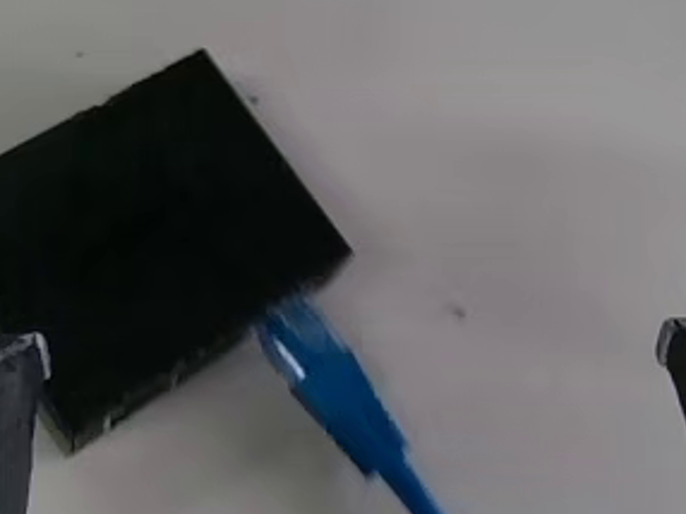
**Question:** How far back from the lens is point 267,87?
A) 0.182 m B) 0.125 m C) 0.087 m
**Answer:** A

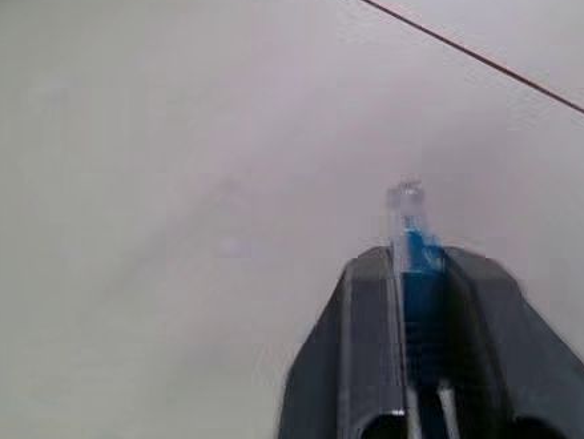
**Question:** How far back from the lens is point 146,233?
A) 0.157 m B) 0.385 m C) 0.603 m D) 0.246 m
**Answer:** A

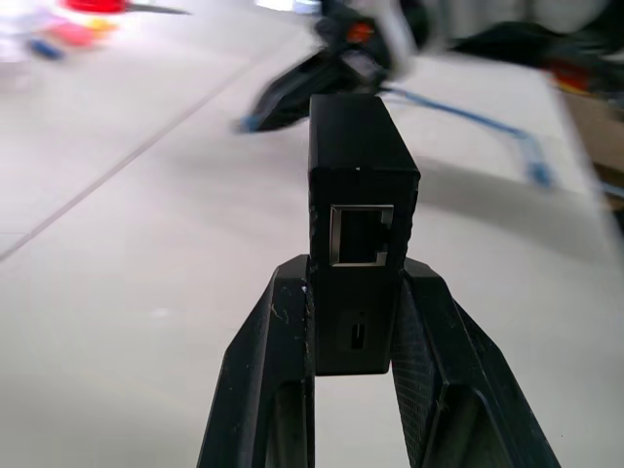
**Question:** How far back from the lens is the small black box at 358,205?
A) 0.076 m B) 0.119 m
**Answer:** A

